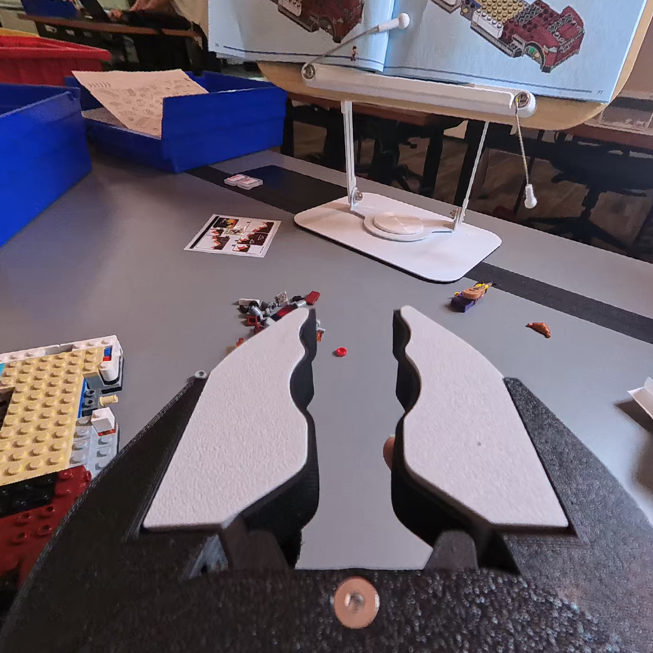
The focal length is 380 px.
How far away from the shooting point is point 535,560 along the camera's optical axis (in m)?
0.054

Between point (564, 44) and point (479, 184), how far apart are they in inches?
121.65

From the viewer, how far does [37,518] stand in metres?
0.164

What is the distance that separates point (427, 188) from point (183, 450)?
7.230 feet

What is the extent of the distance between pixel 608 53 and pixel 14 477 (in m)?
0.469

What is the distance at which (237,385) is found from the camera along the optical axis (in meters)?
0.093

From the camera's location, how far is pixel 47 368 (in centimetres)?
24.1

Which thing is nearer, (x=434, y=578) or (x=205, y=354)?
(x=434, y=578)

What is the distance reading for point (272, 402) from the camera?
0.088 m

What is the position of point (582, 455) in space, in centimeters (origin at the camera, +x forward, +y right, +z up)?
(7.0, 5.0, -2.5)

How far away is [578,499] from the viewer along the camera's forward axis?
0.203 ft

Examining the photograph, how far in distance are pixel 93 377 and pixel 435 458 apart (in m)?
0.235

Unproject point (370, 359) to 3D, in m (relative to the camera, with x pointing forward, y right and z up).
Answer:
(0.283, 0.034, -0.026)

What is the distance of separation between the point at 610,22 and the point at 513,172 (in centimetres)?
374.1

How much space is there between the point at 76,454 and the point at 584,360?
13.57 inches

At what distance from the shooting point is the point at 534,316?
337 mm

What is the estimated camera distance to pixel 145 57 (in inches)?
125.72

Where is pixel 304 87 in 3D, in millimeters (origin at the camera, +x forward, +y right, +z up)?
(387, -20, 235)

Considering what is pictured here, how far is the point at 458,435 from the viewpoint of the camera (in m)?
0.076
